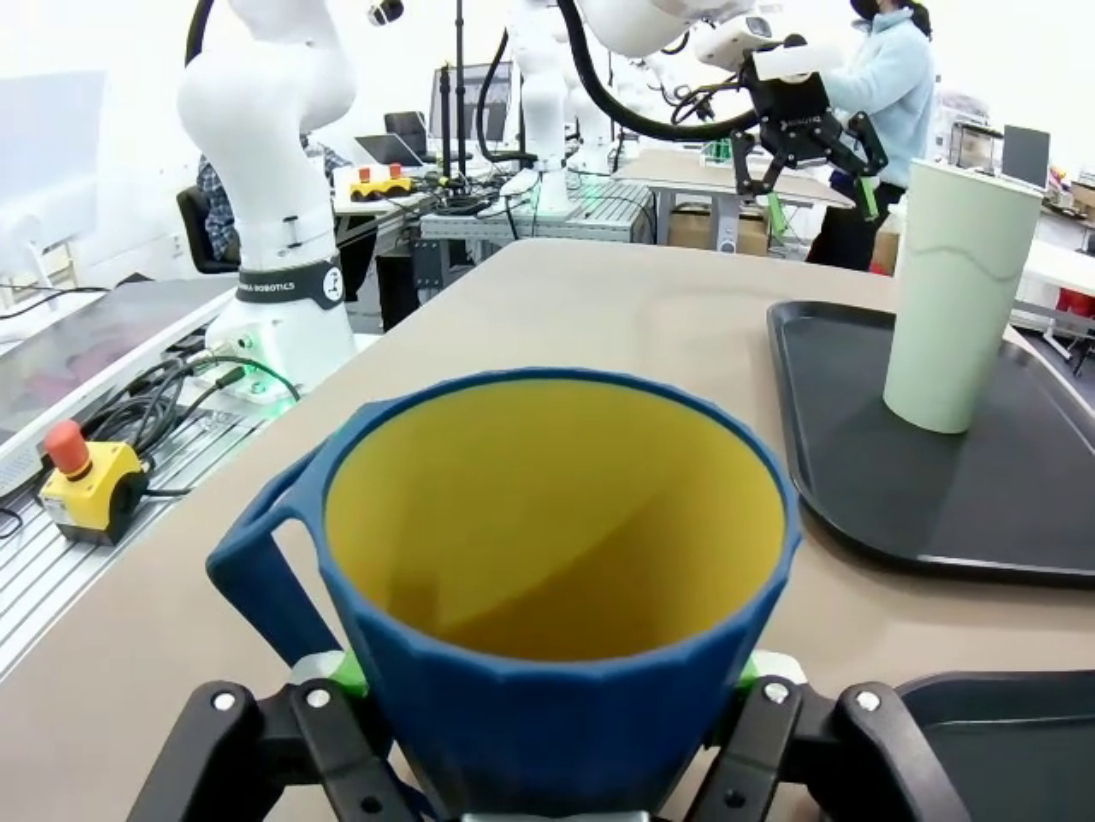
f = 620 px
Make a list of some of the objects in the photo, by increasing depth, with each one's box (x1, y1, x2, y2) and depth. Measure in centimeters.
1. black tray: [768, 301, 1095, 587], 27.5 cm
2. computer monitor: [0, 277, 234, 497], 64.6 cm
3. black office chair: [176, 187, 238, 274], 209.4 cm
4. computer monitor: [429, 62, 513, 142], 226.3 cm
5. computer monitor: [1001, 125, 1051, 188], 262.6 cm
6. black office chair: [385, 111, 436, 163], 353.9 cm

